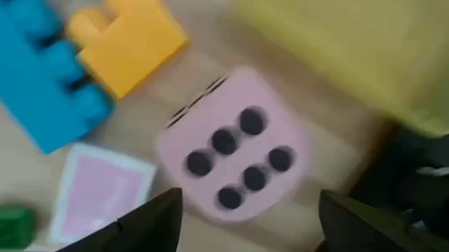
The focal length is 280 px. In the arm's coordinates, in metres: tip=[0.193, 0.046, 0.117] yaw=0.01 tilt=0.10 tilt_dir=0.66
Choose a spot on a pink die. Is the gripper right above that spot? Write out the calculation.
Pink die: at (230, 156)
Where the gripper would land: (236, 158)
Offset right in the image ≈ -0.004 m
Offset up in the image ≈ 0.001 m
Image right, in the arm's axes = (cos(yaw), sin(yaw)) = (cos(0.01), sin(0.01)) = (1.000, 0.010)
Image up, in the arm's axes = (-sin(yaw), cos(yaw)) = (-0.010, 1.000)
Move = offset right × image right + offset up × image up = -0.004 × (1.000, 0.010) + 0.001 × (-0.010, 1.000) = (-0.004, 0.001) m
Target = tip + move = (0.193, 0.046) + (-0.004, 0.001) = (0.189, 0.047) m
Distance to move = √((-0.004)² + 0.001²) = 0.004 m
Lined up (within 0.02 m)? 0.004 < 0.02, so yes
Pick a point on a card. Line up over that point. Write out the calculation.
Card: at (100, 198)
Where the gripper would land: (236, 158)
Offset right in the image ≈ -0.104 m
Offset up in the image ≈ -0.051 m
Image right, in the arm's axes = (cos(yaw), sin(yaw)) = (cos(0.01), sin(0.01)) = (1.000, 0.010)
Image up, in the arm's axes = (-sin(yaw), cos(yaw)) = (-0.010, 1.000)
Move = offset right × image right + offset up × image up = -0.104 × (1.000, 0.010) + (-0.051) × (-0.010, 1.000) = (-0.103, -0.052) m
Target = tip + move = (0.193, 0.046) + (-0.103, -0.052) = (0.090, -0.006) m
Distance to move = √((-0.103)² + (-0.052)²) = 0.115 m
Already lined up (within 0.02 m)? 0.115 ≥ 0.02, so no
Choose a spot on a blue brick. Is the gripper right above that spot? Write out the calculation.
Blue brick: at (29, 76)
Where the gripper would land: (236, 158)
Offset right in the image ≈ -0.132 m
Offset up in the image ≈ 0.045 m
Image right, in the arm's axes = (cos(yaw), sin(yaw)) = (cos(0.01), sin(0.01)) = (1.000, 0.010)
Image up, in the arm's axes = (-sin(yaw), cos(yaw)) = (-0.010, 1.000)
Move = offset right × image right + offset up × image up = -0.132 × (1.000, 0.010) + 0.045 × (-0.010, 1.000) = (-0.132, 0.044) m
Target = tip + move = (0.193, 0.046) + (-0.132, 0.044) = (0.061, 0.090) m
Distance to move = √((-0.132)² + 0.044²) = 0.139 m
Lined up (within 0.02 m)? 0.139 ≥ 0.02, so no
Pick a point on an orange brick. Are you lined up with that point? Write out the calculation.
Orange brick: at (129, 38)
Where the gripper would land: (236, 158)
Offset right in the image ≈ -0.066 m
Offset up in the image ≈ 0.069 m
Image right, in the arm's axes = (cos(yaw), sin(yaw)) = (cos(0.01), sin(0.01)) = (1.000, 0.010)
Image up, in the arm's axes = (-sin(yaw), cos(yaw)) = (-0.010, 1.000)
Move = offset right × image right + offset up × image up = -0.066 × (1.000, 0.010) + 0.069 × (-0.010, 1.000) = (-0.067, 0.068) m
Target = tip + move = (0.193, 0.046) + (-0.067, 0.068) = (0.126, 0.114) m
Distance to move = √((-0.067)² + 0.068²) = 0.095 m
Lined up (within 0.02 m)? 0.095 ≥ 0.02, so no
